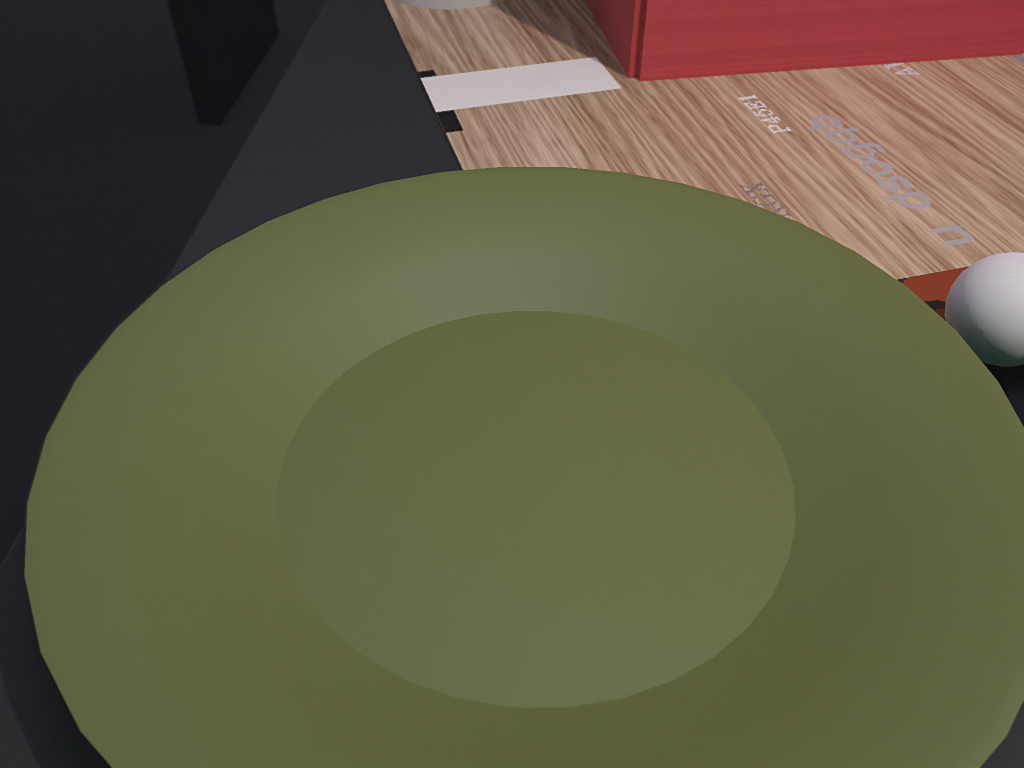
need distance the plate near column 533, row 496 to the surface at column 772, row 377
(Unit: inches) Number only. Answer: 2.5
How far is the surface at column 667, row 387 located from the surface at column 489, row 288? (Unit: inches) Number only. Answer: 2.1
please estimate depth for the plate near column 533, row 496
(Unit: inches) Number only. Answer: 7.4
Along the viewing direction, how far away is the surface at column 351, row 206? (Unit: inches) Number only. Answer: 9.4
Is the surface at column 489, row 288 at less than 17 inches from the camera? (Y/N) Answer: Y
